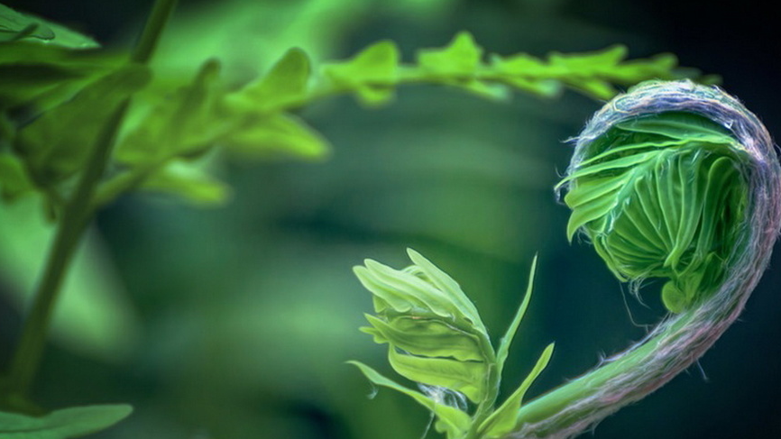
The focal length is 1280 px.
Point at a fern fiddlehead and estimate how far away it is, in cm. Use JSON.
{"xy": [643, 229], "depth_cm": 11.9}
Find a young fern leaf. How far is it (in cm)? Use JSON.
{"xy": [360, 77], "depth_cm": 16.3}
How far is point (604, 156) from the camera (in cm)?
11.9
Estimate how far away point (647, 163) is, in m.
0.117
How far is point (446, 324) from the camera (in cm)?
11.7
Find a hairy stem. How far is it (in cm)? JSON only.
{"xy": [533, 416], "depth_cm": 12.0}
